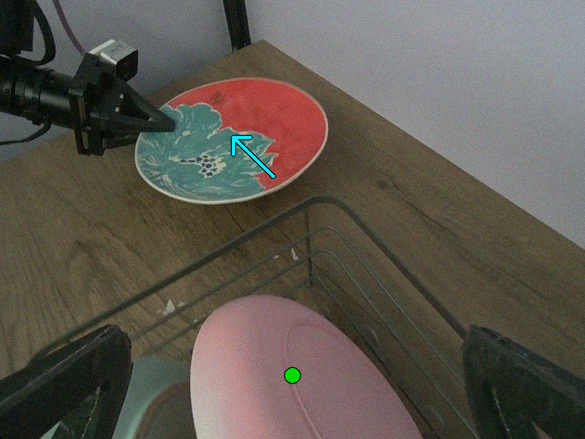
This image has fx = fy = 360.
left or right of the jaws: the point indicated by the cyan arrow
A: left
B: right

A: left

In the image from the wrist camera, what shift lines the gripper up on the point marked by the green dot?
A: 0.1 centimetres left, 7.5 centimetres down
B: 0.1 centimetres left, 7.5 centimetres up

A: 0.1 centimetres left, 7.5 centimetres down

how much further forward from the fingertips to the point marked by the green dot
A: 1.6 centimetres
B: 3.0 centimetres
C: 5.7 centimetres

C: 5.7 centimetres

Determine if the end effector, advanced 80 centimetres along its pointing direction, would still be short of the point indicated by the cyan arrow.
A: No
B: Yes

A: No

